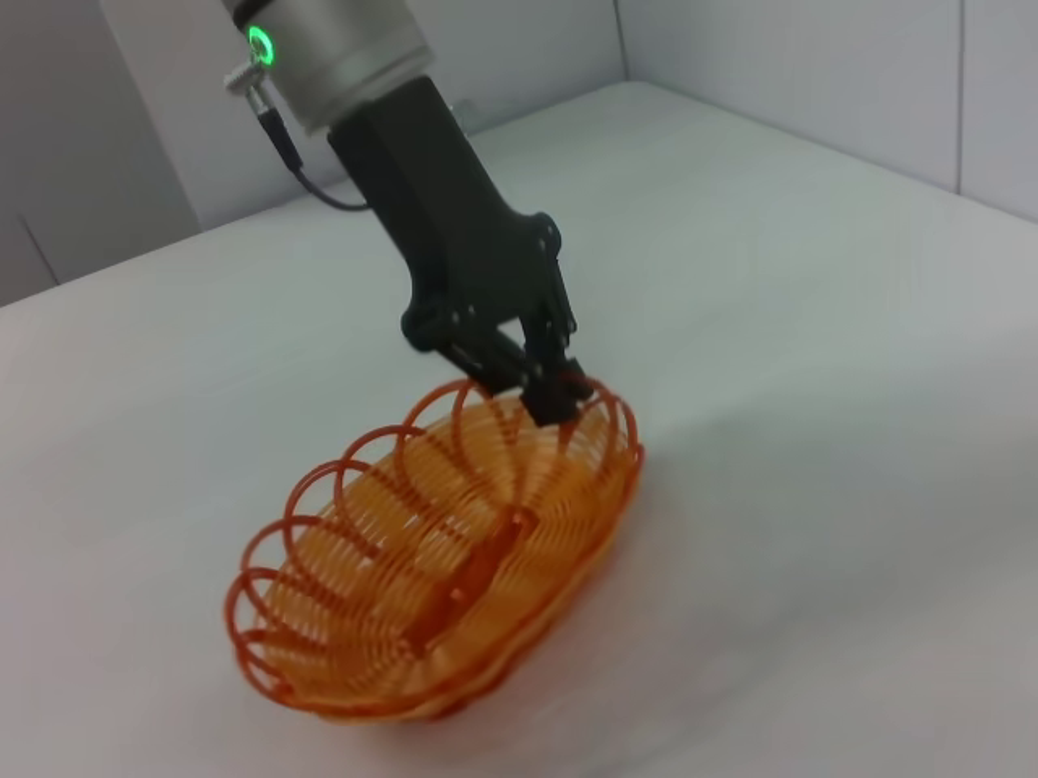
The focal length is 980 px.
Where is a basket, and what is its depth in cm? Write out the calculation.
Position in the image: (412, 592)
Edges: (298, 709), (532, 425)
Apparent size = √((532 − 298)² + (709 − 425)²) = 368 px
Real size ≈ 15.8 cm
Distance = focal length × real size ÷ apparent size = 980 × 15.8 ÷ 368 = 42.1 cm
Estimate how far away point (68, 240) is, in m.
1.060
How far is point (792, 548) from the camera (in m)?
0.416
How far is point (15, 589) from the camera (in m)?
0.523
